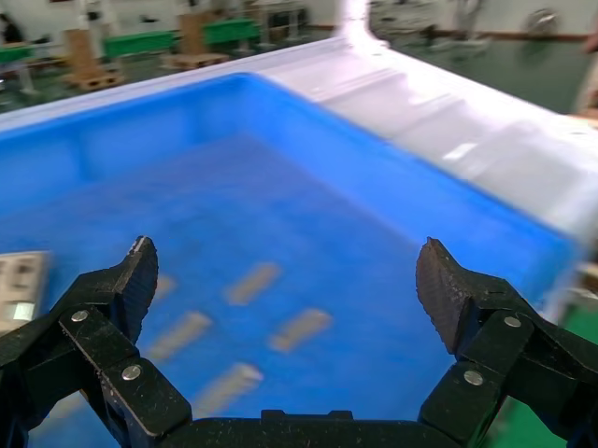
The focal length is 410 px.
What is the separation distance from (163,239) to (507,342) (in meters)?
0.299

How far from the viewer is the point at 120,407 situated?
8.0 centimetres

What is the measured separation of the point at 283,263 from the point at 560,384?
0.823ft

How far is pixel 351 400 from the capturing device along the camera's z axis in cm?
25.4

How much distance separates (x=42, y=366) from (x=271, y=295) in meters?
0.225

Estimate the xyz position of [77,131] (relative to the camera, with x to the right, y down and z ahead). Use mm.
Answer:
(-209, -88, 368)

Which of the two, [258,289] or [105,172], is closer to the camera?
[258,289]

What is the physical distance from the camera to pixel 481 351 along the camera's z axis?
98 mm

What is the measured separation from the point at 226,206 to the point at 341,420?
333 mm

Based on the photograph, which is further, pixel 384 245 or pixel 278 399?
pixel 384 245

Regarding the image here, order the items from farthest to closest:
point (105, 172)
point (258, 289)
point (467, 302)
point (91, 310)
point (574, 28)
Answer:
point (574, 28) → point (105, 172) → point (258, 289) → point (467, 302) → point (91, 310)

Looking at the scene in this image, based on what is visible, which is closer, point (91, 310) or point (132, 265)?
point (91, 310)

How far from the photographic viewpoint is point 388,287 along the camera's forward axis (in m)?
0.333

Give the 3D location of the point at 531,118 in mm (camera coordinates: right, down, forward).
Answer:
(334, -153, 614)

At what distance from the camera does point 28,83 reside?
2.971 m

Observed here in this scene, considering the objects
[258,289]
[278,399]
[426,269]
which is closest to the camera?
[426,269]

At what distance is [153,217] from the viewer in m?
0.368

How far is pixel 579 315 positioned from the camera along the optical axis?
0.687 m

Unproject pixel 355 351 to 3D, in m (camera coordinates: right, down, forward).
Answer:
(0.038, 0.088, 0.282)

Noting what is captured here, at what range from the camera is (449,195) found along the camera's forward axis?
1.115ft

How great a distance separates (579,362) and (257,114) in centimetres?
44.1

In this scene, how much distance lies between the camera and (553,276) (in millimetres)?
272

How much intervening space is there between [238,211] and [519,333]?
309 mm
